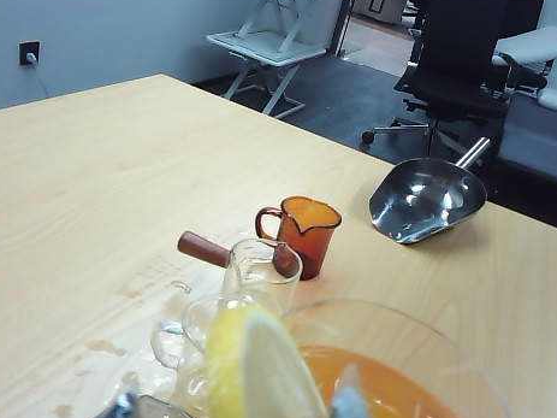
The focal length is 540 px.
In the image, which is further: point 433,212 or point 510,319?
point 433,212

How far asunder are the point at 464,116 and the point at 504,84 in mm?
556

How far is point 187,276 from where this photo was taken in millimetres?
484

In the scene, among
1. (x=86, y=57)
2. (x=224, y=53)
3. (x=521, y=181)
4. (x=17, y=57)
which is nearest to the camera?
(x=17, y=57)

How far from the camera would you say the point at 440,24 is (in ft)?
9.37

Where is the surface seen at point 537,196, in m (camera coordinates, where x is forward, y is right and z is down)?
(2.828, 1.344, -0.063)

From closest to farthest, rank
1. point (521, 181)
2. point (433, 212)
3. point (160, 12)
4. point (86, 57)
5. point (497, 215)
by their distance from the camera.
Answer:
point (433, 212) → point (497, 215) → point (86, 57) → point (160, 12) → point (521, 181)

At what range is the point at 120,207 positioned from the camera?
557mm

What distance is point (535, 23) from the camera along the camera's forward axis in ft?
12.13

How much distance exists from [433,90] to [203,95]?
206.7 centimetres

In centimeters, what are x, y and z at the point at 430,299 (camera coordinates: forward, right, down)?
(54.2, 15.0, 8.9)

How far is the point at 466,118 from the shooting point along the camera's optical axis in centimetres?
288.6

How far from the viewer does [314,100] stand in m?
3.56

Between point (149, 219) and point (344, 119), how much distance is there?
2.91m

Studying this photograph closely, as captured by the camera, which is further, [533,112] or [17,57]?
[533,112]

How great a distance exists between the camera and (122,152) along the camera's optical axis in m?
0.67

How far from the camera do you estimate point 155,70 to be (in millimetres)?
2769

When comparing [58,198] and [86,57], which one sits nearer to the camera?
[58,198]

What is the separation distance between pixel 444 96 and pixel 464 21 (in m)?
0.48

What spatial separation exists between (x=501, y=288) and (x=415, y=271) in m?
0.10

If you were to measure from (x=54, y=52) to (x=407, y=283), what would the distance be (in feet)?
6.70

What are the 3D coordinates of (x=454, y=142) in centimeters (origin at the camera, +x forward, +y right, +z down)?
(311.8, 100.9, -38.1)

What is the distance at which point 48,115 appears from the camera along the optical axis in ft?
2.33
